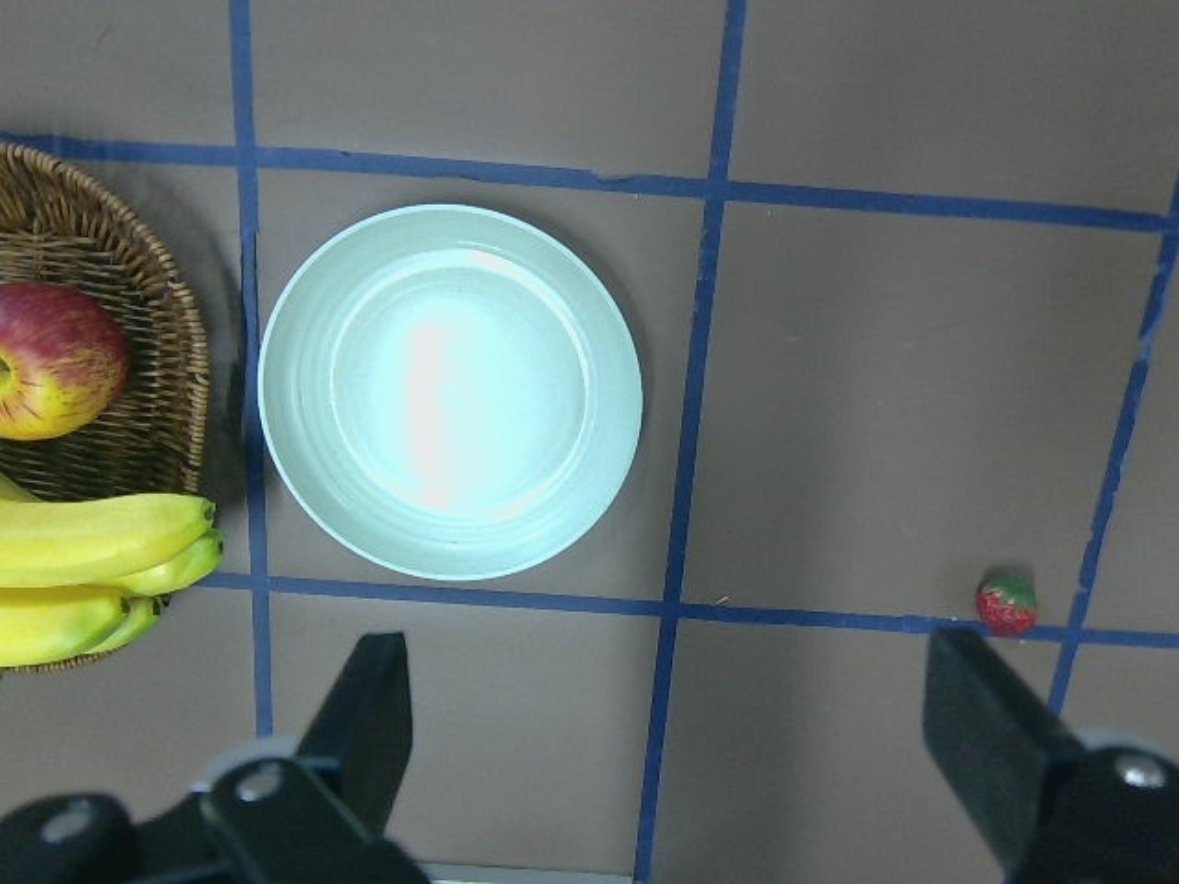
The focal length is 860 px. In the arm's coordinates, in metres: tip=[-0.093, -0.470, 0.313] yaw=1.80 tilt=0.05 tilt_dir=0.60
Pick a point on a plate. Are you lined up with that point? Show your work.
Plate: at (452, 391)
Going straight down, the gripper lands at: (628, 371)
Error right in the picture ≈ -0.094 m
Error up in the picture ≈ -0.011 m
Picture right, in the arm's axes = (cos(yaw), sin(yaw)) = (cos(1.80), sin(1.80)) = (-0.227, 0.974)
Picture up, in the arm's axes = (-sin(yaw), cos(yaw)) = (-0.974, -0.227)
Move = error right × picture right + error up × picture up = -0.094 × (-0.227, 0.974) + (-0.011) × (-0.974, -0.227) = (0.032, -0.089) m
Goal = tip + move = (-0.093, -0.470) + (0.032, -0.089) = (-0.061, -0.559) m
Distance to move = √(0.032² + (-0.089)²) = 0.095 m
Lined up (within 0.02 m)? 0.095 ≥ 0.02, so no
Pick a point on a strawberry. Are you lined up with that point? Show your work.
Strawberry: at (1004, 599)
Going straight down, the gripper lands at: (628, 371)
Error right in the picture ≈ 0.206 m
Error up in the picture ≈ -0.131 m
Picture right, in the arm's axes = (cos(yaw), sin(yaw)) = (cos(1.80), sin(1.80)) = (-0.227, 0.974)
Picture up, in the arm's axes = (-sin(yaw), cos(yaw)) = (-0.974, -0.227)
Move = error right × picture right + error up × picture up = 0.206 × (-0.227, 0.974) + (-0.131) × (-0.974, -0.227) = (0.081, 0.230) m
Goal = tip + move = (-0.093, -0.470) + (0.081, 0.230) = (-0.012, -0.240) m
Distance to move = √(0.081² + 0.230²) = 0.244 m
Lined up (within 0.02 m)? 0.244 ≥ 0.02, so no
